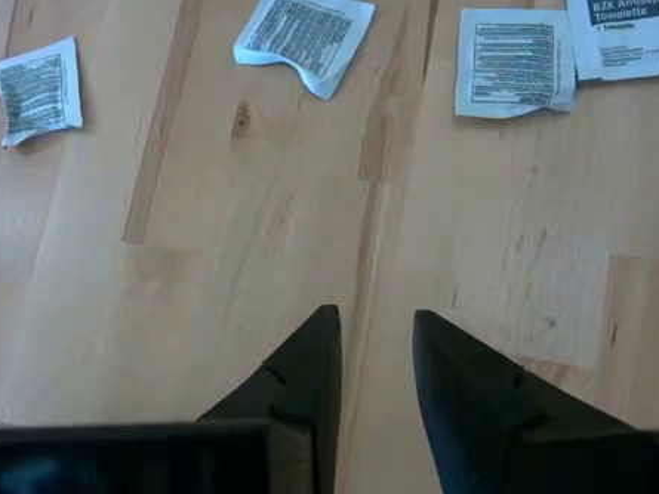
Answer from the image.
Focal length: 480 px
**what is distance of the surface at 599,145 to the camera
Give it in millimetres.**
Around 201 millimetres.

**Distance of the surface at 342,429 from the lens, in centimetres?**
Around 20.2 centimetres.

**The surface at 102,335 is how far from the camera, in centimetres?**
Around 22.8 centimetres.

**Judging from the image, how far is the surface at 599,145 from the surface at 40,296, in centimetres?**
Around 26.8 centimetres.

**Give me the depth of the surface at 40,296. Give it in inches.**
Around 9.3 inches.

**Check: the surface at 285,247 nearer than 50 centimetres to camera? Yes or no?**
Yes.

